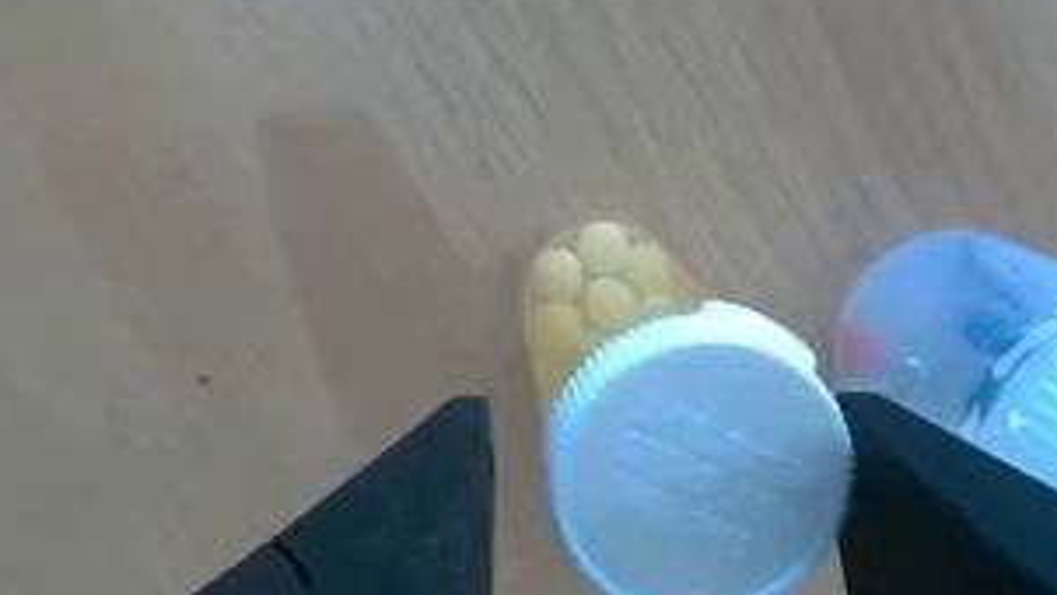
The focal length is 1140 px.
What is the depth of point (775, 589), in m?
0.098
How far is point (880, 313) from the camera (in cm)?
15.3
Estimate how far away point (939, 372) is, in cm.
13.4
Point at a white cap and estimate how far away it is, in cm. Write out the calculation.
Pixel: (701, 442)
Edge pixels: (560, 535), (829, 400)
Apparent span = sqrt((829 - 560)**2 + (535 - 400)**2) = 301 px
True span ~ 2.5 cm
Depth = focal length * true span / apparent span = 1140 * 2.5 / 301 = 9.5 cm
